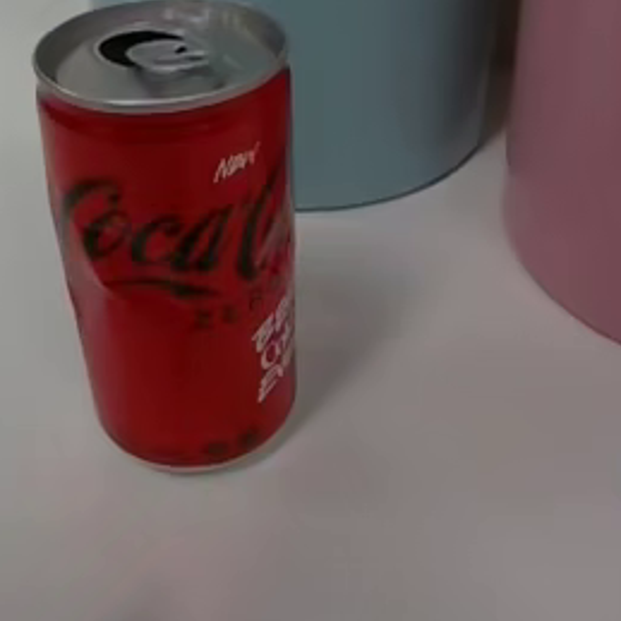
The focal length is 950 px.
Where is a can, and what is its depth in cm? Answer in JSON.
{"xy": [178, 245], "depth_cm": 18.8}
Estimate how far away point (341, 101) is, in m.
0.30
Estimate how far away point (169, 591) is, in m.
0.20
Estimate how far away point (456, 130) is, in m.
0.33
